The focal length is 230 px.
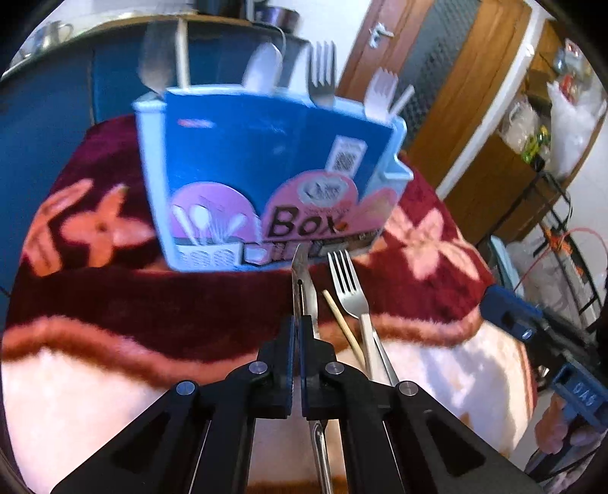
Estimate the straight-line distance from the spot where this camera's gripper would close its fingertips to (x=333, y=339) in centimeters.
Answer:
3.7

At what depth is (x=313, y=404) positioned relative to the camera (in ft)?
0.215

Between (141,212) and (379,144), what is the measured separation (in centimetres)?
19.6

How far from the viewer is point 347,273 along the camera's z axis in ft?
0.611

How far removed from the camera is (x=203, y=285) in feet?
0.493

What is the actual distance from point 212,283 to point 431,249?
240 mm

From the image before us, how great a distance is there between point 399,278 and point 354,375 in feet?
0.502

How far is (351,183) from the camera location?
0.134m

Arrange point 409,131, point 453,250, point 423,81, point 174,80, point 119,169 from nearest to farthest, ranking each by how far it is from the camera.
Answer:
point 174,80
point 119,169
point 453,250
point 423,81
point 409,131

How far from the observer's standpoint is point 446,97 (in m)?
0.909

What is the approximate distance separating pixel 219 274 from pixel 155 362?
0.076 metres

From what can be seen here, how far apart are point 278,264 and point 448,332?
0.553 feet

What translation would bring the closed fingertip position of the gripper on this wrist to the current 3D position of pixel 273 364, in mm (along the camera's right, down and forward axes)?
(-9, 5, -49)

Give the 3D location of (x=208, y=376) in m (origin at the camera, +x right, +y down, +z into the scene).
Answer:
(-0.053, 0.068, 0.117)

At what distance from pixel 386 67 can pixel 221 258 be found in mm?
1421

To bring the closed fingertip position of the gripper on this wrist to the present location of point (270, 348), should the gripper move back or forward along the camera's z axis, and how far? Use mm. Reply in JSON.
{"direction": "back", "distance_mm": 38}

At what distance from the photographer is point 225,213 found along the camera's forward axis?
0.123 metres

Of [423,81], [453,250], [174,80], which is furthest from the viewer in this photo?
[423,81]

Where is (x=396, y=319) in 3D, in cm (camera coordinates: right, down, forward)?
(8.0, 4.8, 17.6)

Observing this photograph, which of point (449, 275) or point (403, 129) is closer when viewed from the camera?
point (403, 129)

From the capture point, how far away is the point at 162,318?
0.127 metres

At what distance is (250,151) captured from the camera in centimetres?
10.1

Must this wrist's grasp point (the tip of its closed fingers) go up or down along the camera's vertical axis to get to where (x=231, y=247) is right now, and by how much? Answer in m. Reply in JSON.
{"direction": "up", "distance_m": 0.042}

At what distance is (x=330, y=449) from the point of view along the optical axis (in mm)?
106

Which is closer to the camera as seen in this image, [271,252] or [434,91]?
[271,252]

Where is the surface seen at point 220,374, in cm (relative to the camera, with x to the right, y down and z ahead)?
(-4.6, 6.7, 12.0)
